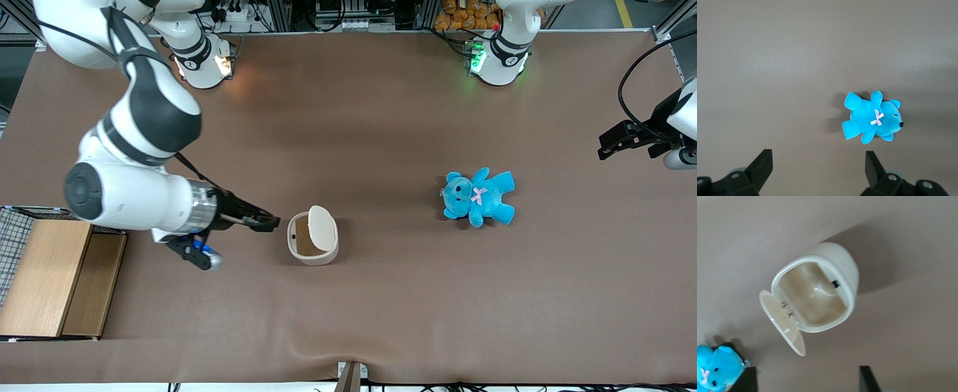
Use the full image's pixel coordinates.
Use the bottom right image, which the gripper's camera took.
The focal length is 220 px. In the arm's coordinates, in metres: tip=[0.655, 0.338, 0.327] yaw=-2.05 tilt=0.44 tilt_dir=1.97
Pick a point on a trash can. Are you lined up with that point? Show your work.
Trash can: pixel (817, 291)
Spot straight below the gripper: (865, 248)
Gap right in the picture ~ -0.088 m
Gap up in the picture ~ -0.083 m
Picture right, in the arm's axes = (cos(yaw), sin(yaw)) = (cos(-2.05), sin(-2.05)) = (-0.461, -0.887)
Picture up, in the arm's axes = (-sin(yaw), cos(yaw)) = (0.887, -0.461)
Move = gap right * picture right + gap up * picture up = -0.088 * (-0.461, -0.887) + (-0.083) * (0.887, -0.461) = (-0.033, 0.116) m
New position = tip + move = (0.655, 0.338) + (-0.033, 0.116) = (0.622, 0.454) m
Length of the move = sqrt((-0.033)**2 + 0.116**2) = 0.121 m
Lined up (within 0.02 m)? 0.121 >= 0.02, so no
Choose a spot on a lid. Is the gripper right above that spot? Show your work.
Lid: pixel (783, 323)
Spot straight below the gripper: (865, 248)
Gap right in the picture ~ -0.114 m
Gap up in the picture ~ -0.093 m
Picture right, in the arm's axes = (cos(yaw), sin(yaw)) = (cos(-2.05), sin(-2.05)) = (-0.461, -0.887)
Picture up, in the arm's axes = (-sin(yaw), cos(yaw)) = (0.887, -0.461)
Move = gap right * picture right + gap up * picture up = -0.114 * (-0.461, -0.887) + (-0.093) * (0.887, -0.461) = (-0.030, 0.144) m
New position = tip + move = (0.655, 0.338) + (-0.030, 0.144) = (0.625, 0.482) m
Length of the move = sqrt((-0.030)**2 + 0.144**2) = 0.147 m
Lined up (within 0.02 m)? 0.147 >= 0.02, so no
